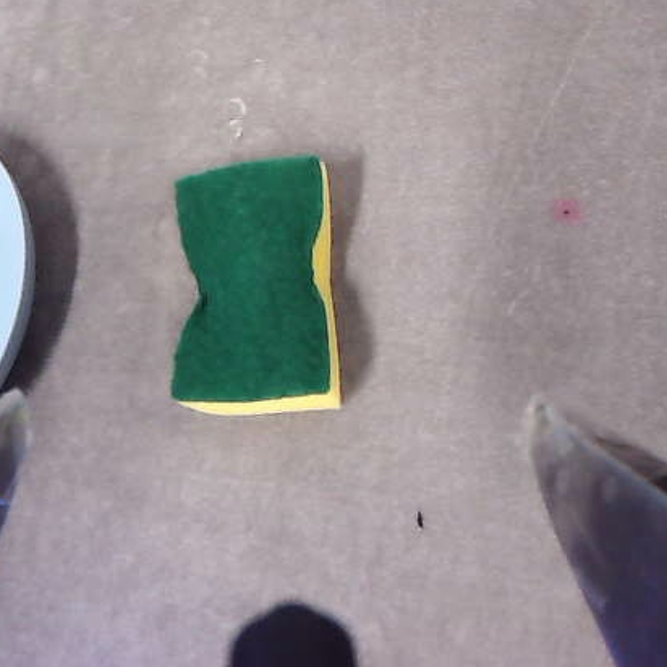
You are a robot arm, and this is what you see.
the sponge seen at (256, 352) lateral offset from jaws (m; positive means left) ... 0.009
forward distance from fingertips along the gripper's pointing direction to the sponge (m) ... 0.141
